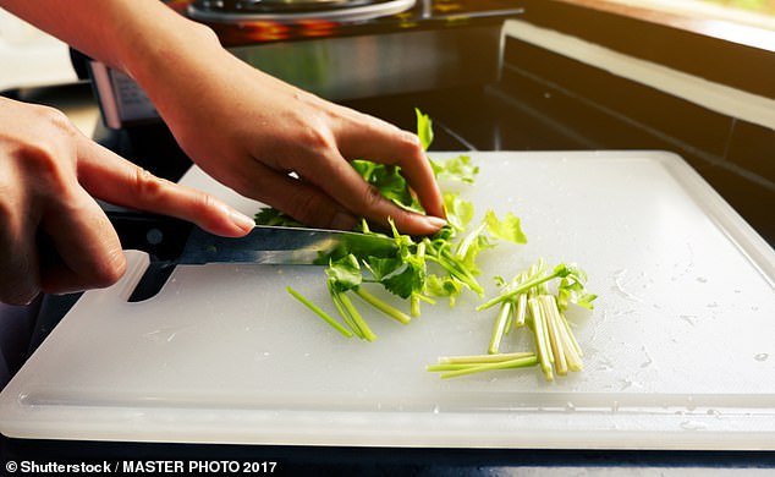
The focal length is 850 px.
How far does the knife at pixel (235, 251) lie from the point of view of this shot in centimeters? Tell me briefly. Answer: 47.5 centimeters or so.
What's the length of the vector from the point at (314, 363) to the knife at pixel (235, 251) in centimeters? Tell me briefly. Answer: Around 9.0 centimeters.
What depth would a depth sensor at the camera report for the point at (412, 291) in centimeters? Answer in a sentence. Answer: I'd estimate 46.2 centimeters.
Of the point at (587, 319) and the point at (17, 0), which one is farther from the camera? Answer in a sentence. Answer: It's the point at (17, 0).
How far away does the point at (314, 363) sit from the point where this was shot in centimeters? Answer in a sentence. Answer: The camera is 42.4 centimeters from the point at (314, 363).
